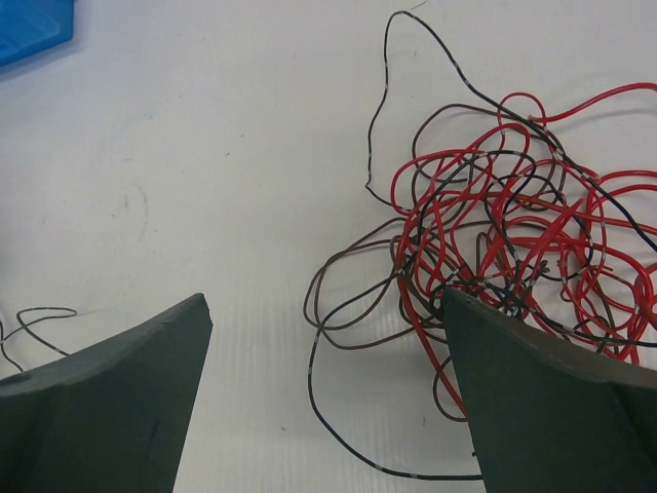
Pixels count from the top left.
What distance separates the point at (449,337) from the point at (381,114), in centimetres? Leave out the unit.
15.9
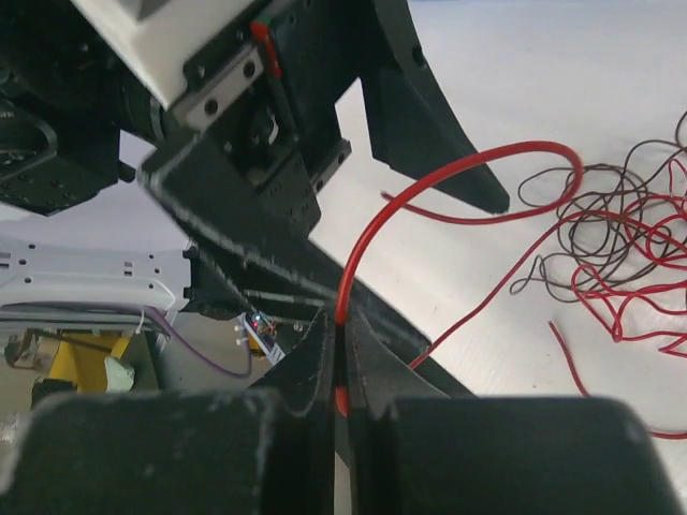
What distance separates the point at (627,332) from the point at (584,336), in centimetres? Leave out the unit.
3.0
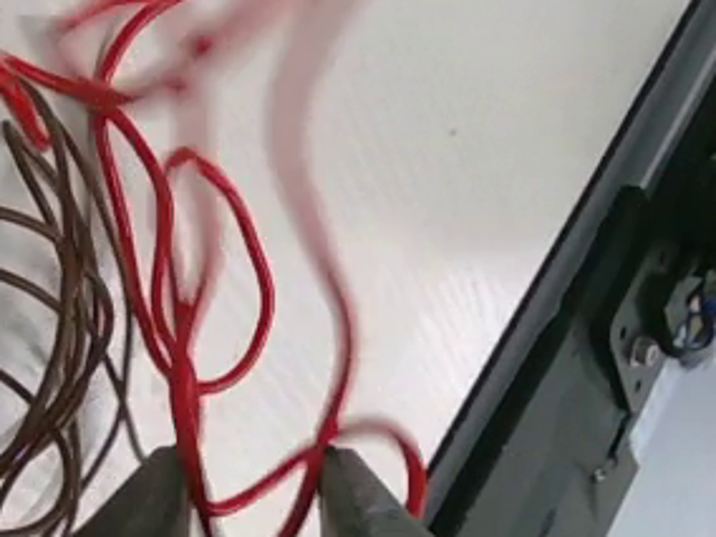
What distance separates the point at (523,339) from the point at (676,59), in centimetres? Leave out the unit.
14.2
